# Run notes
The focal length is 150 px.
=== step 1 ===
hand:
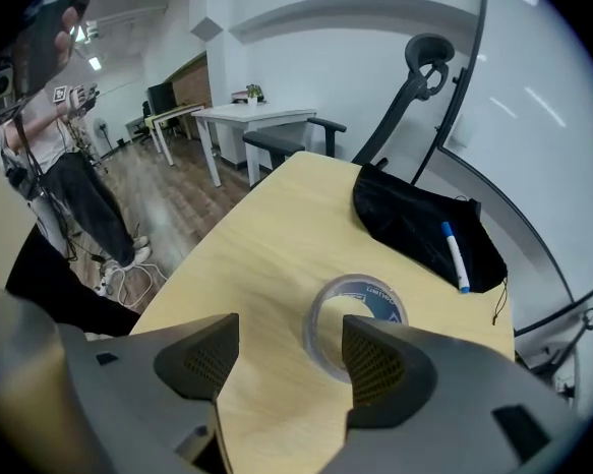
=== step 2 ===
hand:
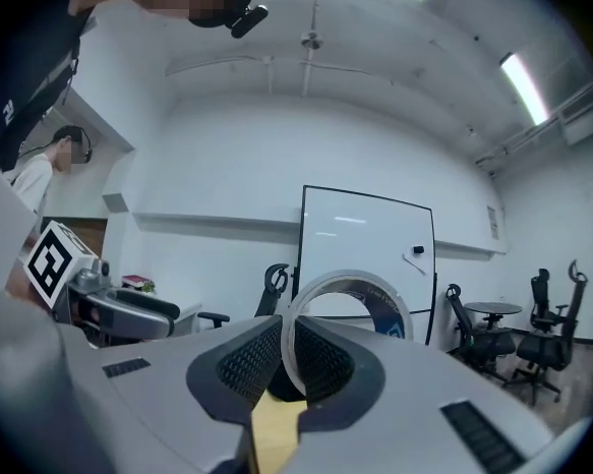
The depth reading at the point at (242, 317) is 1118mm.
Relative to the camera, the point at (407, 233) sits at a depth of 1060mm.
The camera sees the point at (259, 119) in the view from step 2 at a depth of 1296mm.
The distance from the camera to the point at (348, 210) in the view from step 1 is 253mm.
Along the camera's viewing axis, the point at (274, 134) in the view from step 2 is 1276mm out.
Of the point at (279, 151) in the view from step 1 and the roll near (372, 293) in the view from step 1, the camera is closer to the roll near (372, 293) in the view from step 1.
